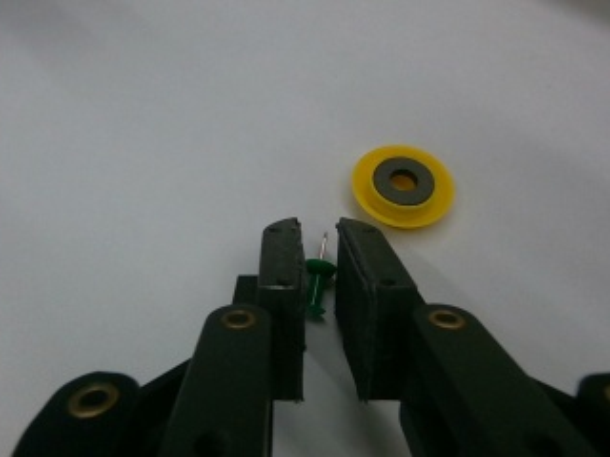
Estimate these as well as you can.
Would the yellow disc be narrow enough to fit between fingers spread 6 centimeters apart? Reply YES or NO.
YES.
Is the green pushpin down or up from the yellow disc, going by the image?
Down.
